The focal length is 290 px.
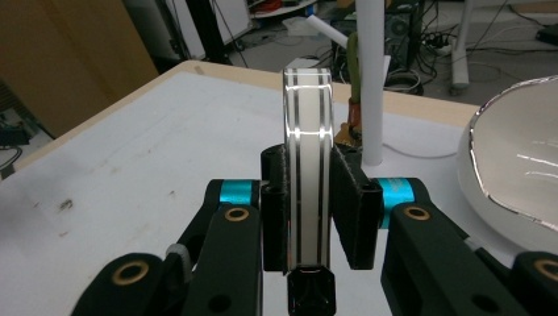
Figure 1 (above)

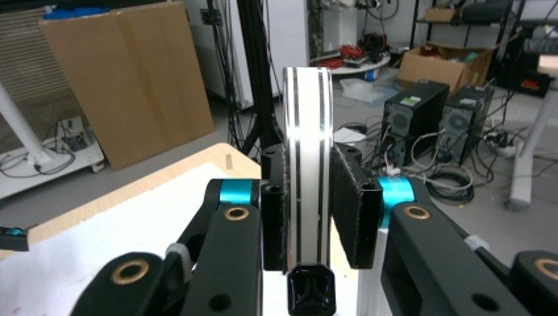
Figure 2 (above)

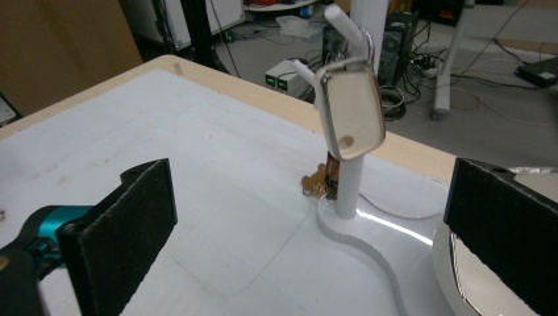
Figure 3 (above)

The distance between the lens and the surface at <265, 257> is 0.3 metres.
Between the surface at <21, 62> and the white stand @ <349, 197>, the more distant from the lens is the surface at <21, 62>.
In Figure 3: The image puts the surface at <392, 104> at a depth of 1.5 metres.
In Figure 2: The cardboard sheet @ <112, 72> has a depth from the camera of 1.7 metres.
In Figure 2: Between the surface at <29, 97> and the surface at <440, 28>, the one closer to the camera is the surface at <29, 97>.
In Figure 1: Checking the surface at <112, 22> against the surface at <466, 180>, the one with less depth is the surface at <466, 180>.
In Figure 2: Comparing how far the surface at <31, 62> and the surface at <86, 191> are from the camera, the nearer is the surface at <86, 191>.
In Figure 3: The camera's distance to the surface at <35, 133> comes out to 0.5 metres.
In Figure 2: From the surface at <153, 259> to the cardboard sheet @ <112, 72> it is 2.0 metres.
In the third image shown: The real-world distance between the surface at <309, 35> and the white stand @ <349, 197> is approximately 2.4 metres.
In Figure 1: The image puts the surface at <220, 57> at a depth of 1.5 metres.
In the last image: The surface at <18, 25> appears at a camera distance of 1.4 metres.
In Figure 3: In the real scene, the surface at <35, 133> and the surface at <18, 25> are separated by 1.5 metres, point to point.
